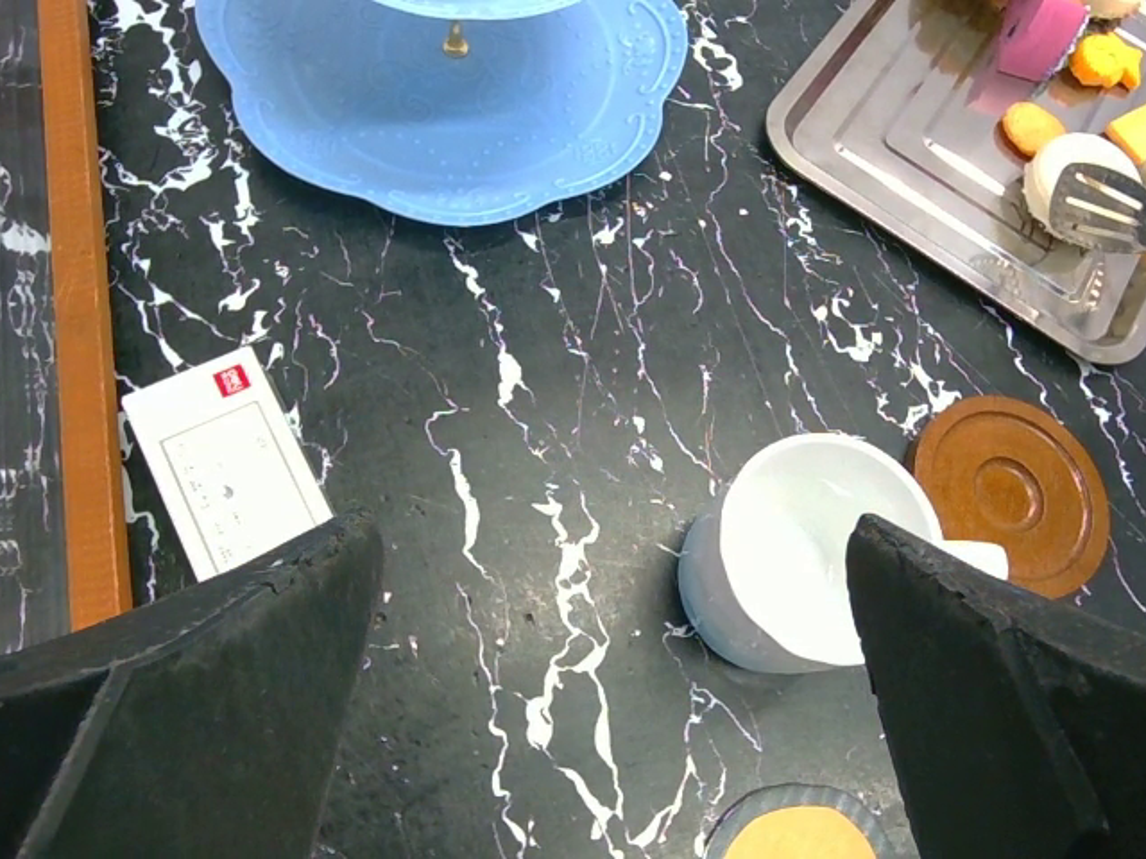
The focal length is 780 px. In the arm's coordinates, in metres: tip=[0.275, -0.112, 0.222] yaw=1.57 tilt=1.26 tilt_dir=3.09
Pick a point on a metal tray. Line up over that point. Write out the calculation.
Metal tray: at (894, 99)
Where the gripper would land: (537, 650)
Offset right in the picture ≈ 0.210 m
Offset up in the picture ≈ 0.343 m
Picture right, in the arm's axes = (cos(yaw), sin(yaw)) = (cos(1.57), sin(1.57)) = (0.001, 1.000)
Picture up, in the arm's axes = (-sin(yaw), cos(yaw)) = (-1.000, 0.001)
Move = offset right × picture right + offset up × picture up = 0.210 × (0.001, 1.000) + 0.343 × (-1.000, 0.001) = (-0.343, 0.210) m
Target = tip + move = (0.275, -0.112) + (-0.343, 0.210) = (-0.068, 0.098) m
Distance to move = √((-0.343)² + 0.210²) = 0.402 m
Already lined up (within 0.02 m)? 0.402 ≥ 0.02, so no
